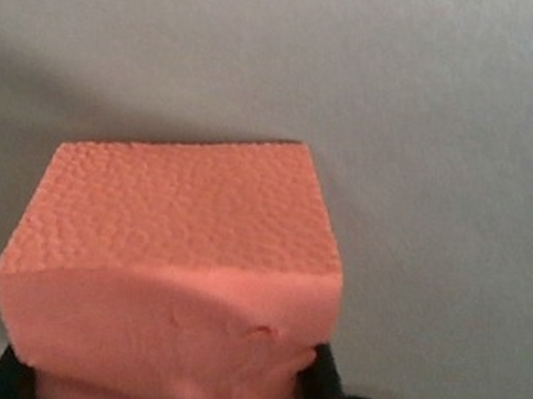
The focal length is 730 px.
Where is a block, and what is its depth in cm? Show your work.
Position in the image: (166, 275)
Edges: (12, 342), (323, 342)
Size in pixels = 323 - 12 = 311 px
Real size ≈ 5.4 cm
Distance from the camera = focal length × real size / size in pixels = 730 × 5.4 / 311 = 12.7 cm
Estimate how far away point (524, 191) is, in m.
0.175
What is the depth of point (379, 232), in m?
0.178
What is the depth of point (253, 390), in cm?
13.1
